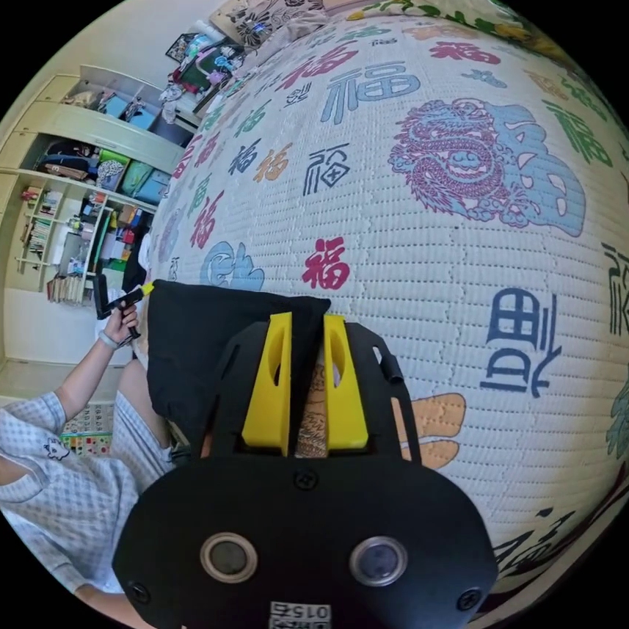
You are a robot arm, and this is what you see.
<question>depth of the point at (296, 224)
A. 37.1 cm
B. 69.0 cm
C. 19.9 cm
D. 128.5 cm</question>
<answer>C.</answer>
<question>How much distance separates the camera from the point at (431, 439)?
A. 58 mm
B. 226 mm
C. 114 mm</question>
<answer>C.</answer>
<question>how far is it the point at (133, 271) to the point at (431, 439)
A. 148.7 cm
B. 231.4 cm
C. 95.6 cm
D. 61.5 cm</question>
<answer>C.</answer>
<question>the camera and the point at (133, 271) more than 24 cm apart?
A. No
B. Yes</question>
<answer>B.</answer>
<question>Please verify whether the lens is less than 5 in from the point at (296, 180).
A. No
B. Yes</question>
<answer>A.</answer>
